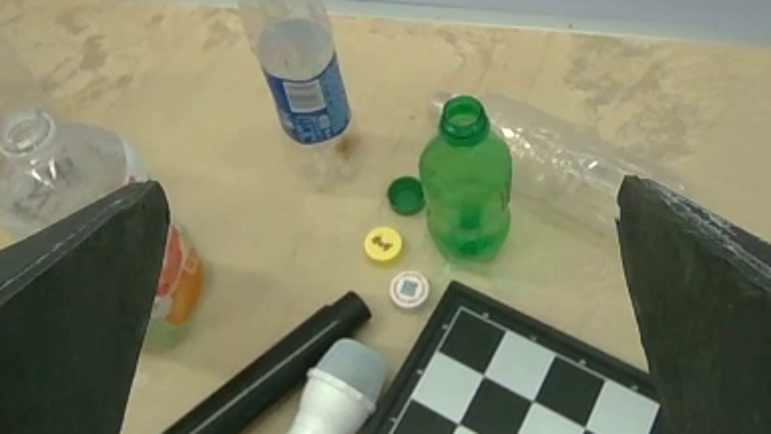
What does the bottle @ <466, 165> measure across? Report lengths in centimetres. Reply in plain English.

A gripper closing on the bottle @ <466, 165> needs an opening of about 5.8 cm.

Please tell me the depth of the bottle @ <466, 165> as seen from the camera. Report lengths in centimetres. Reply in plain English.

The distance between the lens and the bottle @ <466, 165> is 49.8 cm.

